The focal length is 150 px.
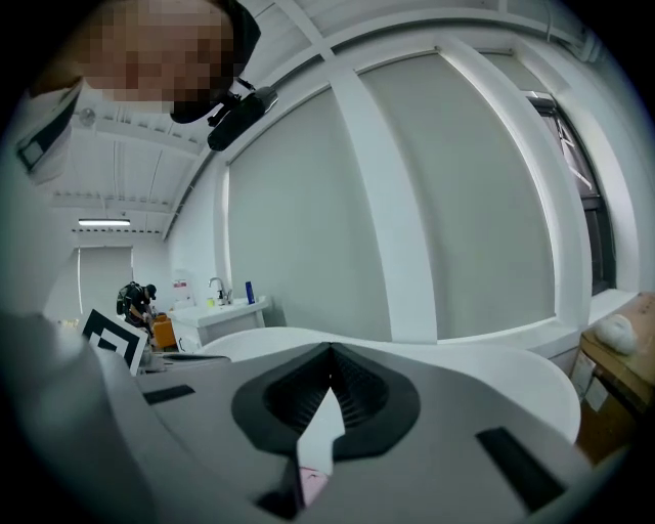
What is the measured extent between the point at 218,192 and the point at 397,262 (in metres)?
2.028

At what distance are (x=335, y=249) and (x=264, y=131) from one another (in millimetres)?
1588

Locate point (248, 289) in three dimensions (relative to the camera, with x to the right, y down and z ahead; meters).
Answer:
(-0.594, 0.170, 1.027)

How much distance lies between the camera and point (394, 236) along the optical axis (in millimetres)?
655

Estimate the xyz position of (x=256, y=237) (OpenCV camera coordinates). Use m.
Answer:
(-0.678, -0.252, 1.314)

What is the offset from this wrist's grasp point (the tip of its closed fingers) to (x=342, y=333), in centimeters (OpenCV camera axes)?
(8.3, 38.5, 84.3)

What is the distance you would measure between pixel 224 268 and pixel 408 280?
5.671ft

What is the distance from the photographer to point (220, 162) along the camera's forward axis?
1513 mm

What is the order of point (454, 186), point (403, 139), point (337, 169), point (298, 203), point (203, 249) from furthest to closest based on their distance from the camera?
point (203, 249) → point (298, 203) → point (337, 169) → point (403, 139) → point (454, 186)

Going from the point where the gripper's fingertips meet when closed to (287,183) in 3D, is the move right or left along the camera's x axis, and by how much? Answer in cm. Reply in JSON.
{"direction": "left", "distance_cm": 34.5}

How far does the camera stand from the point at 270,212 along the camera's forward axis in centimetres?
121.9

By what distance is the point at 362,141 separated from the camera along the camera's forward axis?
0.703 metres

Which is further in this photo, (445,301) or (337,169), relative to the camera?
(337,169)

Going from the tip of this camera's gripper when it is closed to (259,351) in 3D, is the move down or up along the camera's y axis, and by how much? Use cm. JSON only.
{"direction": "down", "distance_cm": 41.7}

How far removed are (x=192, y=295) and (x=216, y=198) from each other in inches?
57.84

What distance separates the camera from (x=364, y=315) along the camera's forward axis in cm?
88.1

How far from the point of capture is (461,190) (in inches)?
23.95

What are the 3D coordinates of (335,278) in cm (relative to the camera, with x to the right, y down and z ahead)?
(2.9, 8.5, 96.5)

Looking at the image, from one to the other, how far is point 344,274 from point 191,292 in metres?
2.353

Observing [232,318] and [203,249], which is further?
[203,249]

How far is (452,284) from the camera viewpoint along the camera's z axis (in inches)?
25.95

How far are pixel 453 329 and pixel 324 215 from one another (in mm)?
1013

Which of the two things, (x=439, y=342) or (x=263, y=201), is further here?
(x=263, y=201)

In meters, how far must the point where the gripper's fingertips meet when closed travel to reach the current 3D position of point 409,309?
0.648

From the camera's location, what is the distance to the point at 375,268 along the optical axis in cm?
85.1

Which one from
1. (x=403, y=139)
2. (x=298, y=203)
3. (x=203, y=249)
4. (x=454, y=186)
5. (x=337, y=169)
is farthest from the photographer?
(x=203, y=249)

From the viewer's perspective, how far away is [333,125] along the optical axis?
0.933 m
